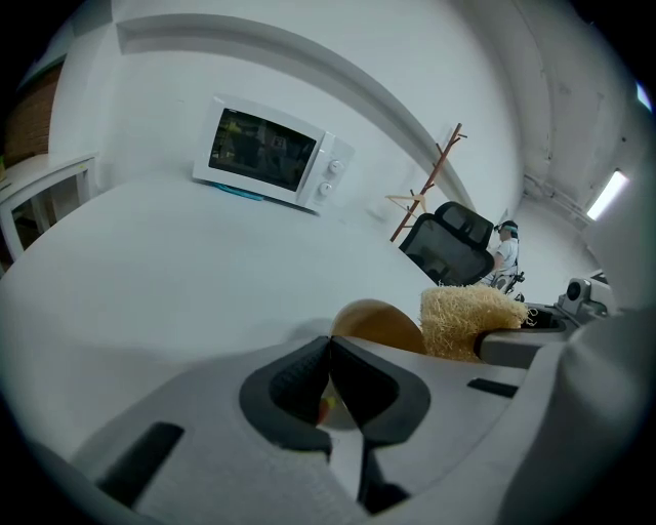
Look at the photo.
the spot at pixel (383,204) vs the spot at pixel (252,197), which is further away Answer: the spot at pixel (383,204)
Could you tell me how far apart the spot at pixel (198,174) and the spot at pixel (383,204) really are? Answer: 119.8 centimeters
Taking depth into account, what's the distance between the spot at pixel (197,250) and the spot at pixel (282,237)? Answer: 16.1 centimeters
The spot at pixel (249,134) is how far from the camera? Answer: 31.2 centimeters
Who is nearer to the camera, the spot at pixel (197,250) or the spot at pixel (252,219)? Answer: the spot at pixel (197,250)
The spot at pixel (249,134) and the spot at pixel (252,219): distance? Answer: 24.6 centimeters
